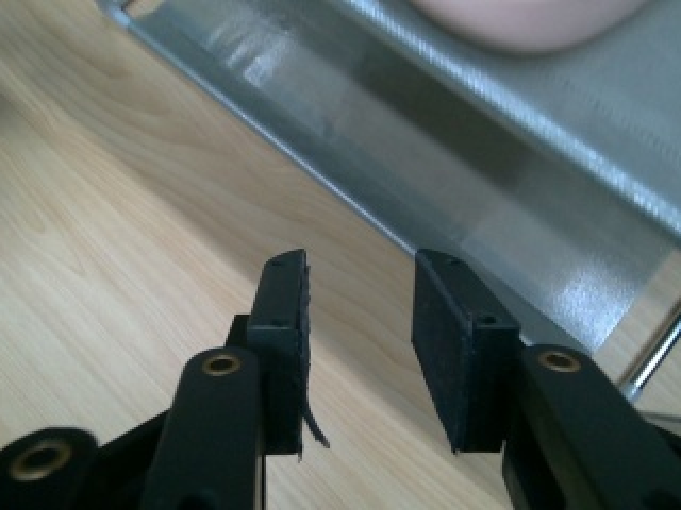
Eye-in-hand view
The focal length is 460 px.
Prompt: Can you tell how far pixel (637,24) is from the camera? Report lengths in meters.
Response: Approx. 0.148 meters.

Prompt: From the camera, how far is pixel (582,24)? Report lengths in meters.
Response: Approx. 0.144 meters.

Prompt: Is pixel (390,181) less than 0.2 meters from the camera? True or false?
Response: False.

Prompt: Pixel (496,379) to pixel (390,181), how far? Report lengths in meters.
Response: Approx. 0.267 meters.

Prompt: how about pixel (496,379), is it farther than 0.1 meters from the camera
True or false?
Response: False.

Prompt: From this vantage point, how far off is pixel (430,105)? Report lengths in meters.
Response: Approx. 0.348 meters.

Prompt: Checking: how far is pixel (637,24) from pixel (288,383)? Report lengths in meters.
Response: Approx. 0.156 meters.

